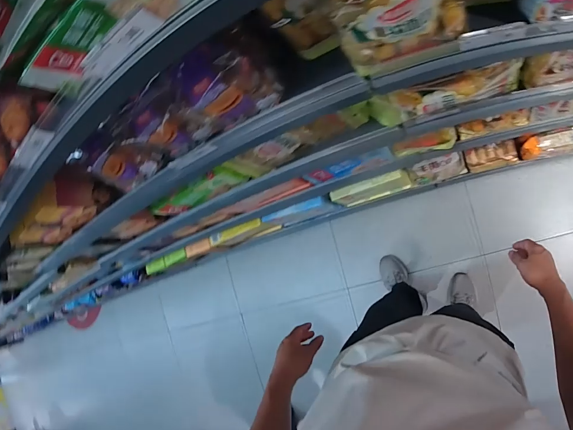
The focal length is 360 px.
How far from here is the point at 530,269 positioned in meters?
0.52

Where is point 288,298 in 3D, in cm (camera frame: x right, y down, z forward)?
(0.5, 38.2, 165.1)

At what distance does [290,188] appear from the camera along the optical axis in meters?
1.12

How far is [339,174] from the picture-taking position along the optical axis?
108.9 cm

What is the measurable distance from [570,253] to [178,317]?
204.8 centimetres

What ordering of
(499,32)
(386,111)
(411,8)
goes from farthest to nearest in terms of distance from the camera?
(386,111) → (499,32) → (411,8)

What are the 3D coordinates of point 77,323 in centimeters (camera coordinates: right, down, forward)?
(-186.1, 82.5, 267.9)

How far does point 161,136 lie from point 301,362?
0.47 m

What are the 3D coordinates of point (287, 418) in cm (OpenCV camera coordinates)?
(-0.9, 32.0, 51.5)

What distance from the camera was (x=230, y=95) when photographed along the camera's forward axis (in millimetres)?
527

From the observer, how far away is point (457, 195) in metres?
1.29

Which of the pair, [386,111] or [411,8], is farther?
[386,111]

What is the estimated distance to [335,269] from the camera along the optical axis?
5.103 feet

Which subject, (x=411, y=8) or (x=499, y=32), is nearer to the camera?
(x=411, y=8)

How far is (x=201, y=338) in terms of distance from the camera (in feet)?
6.33

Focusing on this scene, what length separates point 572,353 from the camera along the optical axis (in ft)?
1.20

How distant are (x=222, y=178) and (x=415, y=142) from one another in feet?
1.72

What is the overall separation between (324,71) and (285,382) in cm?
53.6

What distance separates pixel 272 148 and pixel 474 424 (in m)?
0.67

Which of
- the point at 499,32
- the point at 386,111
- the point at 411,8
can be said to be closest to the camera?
the point at 411,8

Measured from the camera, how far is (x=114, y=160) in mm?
647

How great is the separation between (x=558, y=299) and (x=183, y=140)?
0.70 metres
